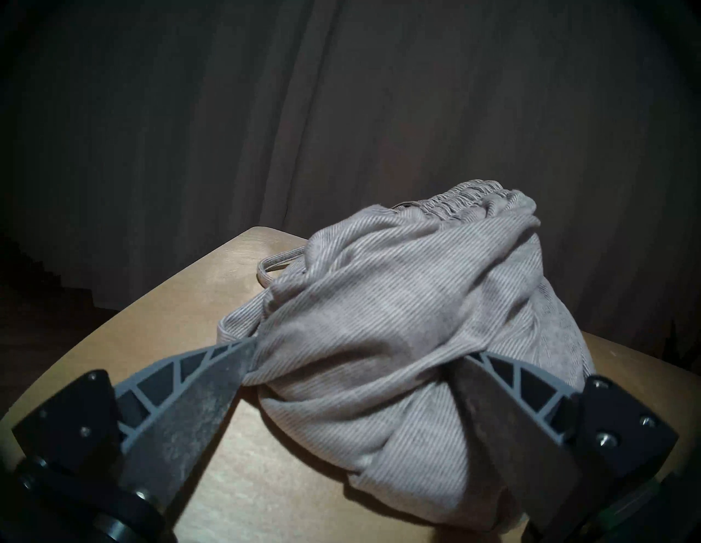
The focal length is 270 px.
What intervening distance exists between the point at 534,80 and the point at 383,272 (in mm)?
975

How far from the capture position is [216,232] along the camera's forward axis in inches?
34.73

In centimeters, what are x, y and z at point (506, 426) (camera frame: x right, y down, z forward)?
(4.3, 4.2, 6.4)

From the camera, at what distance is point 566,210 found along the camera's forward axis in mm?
778

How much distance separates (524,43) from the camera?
0.627 meters

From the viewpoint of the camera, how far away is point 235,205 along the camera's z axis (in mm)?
827

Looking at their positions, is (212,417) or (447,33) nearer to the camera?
(212,417)

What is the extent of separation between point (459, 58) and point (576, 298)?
0.895 meters

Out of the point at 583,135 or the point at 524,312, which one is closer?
the point at 524,312

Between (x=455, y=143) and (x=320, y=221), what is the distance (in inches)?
18.63

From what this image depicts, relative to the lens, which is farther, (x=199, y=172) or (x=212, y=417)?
(x=199, y=172)

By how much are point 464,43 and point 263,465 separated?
97.6 cm

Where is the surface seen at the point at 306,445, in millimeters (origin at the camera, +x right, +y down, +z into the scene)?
(-14, 61, 87)

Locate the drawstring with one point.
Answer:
(278, 263)

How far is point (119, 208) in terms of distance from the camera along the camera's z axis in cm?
85.5

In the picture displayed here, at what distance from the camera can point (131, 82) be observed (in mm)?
708

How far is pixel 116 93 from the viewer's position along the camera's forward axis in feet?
2.367

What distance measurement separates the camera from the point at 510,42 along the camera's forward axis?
2.083ft
